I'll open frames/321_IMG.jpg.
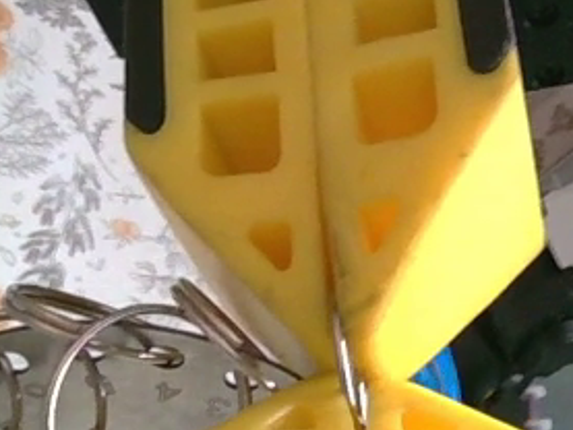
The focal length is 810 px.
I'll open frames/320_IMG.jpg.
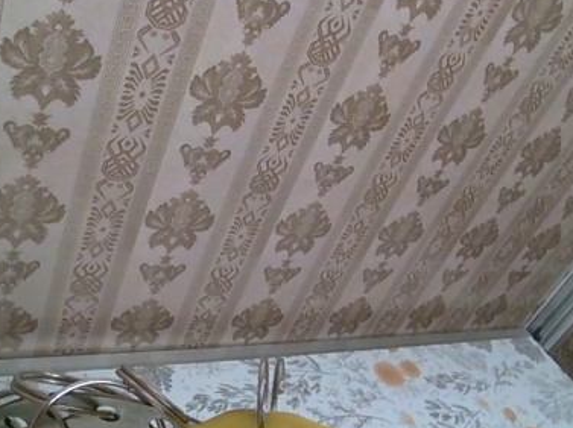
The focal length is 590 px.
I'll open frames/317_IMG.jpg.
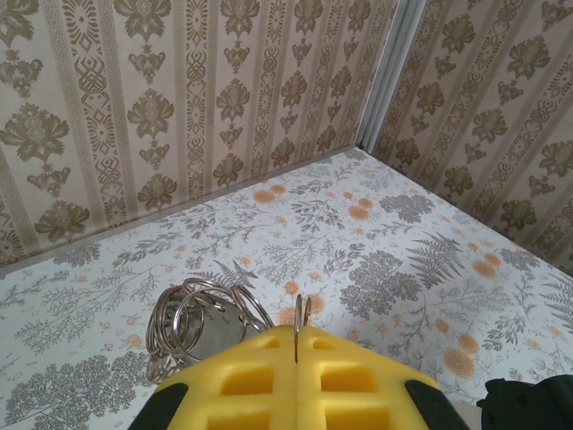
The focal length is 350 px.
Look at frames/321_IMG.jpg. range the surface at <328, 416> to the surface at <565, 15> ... 98 mm
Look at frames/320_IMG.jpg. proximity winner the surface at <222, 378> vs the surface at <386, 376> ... the surface at <222, 378>
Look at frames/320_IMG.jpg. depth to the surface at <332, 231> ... 656 mm
